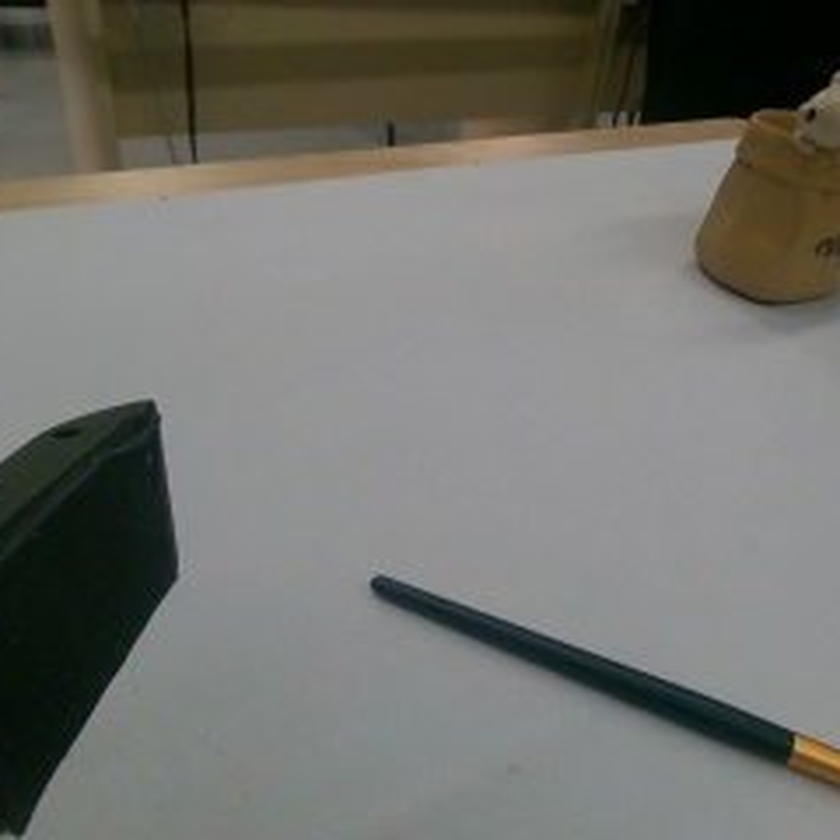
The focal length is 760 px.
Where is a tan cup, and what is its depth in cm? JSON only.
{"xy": [792, 215], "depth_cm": 35.4}
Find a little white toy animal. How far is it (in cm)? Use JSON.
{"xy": [834, 113], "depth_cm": 32.1}
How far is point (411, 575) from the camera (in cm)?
21.3
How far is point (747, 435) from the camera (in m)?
0.288
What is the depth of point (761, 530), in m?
0.246
